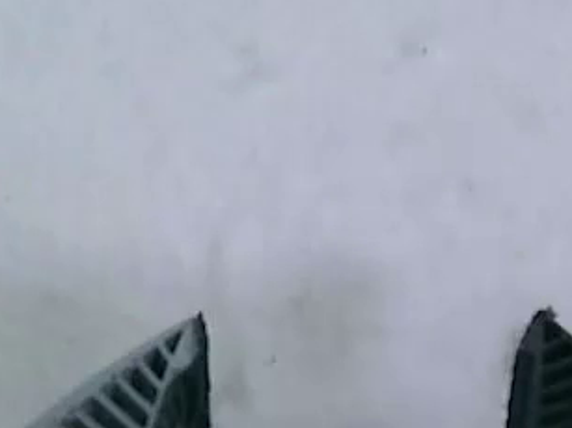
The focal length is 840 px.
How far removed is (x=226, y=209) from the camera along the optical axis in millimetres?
181

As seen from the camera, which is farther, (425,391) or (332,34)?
(332,34)

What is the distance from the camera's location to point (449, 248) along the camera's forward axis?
0.174 meters

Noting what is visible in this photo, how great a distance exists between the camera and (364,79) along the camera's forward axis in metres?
0.186

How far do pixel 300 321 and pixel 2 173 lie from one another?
7.4cm

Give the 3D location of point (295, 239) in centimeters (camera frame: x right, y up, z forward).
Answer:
(0.2, -0.5, 17.8)

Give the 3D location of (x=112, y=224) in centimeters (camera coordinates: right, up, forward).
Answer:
(-3.8, -0.2, 18.2)

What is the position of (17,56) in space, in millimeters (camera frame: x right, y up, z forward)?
(-62, 37, 193)

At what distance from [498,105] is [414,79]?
0.019m

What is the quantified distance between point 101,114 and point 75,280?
38mm

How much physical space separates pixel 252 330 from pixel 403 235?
37 millimetres

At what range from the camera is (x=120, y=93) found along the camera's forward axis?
189 millimetres

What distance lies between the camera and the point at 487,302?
0.170 m

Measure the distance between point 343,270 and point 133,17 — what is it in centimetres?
7.7

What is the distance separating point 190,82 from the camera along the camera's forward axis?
0.619 ft

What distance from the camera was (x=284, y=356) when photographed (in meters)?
0.173

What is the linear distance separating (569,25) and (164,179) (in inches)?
3.75

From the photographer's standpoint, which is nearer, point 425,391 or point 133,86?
point 425,391

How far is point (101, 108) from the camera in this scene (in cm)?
18.7

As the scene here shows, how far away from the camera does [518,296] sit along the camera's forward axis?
0.170 m
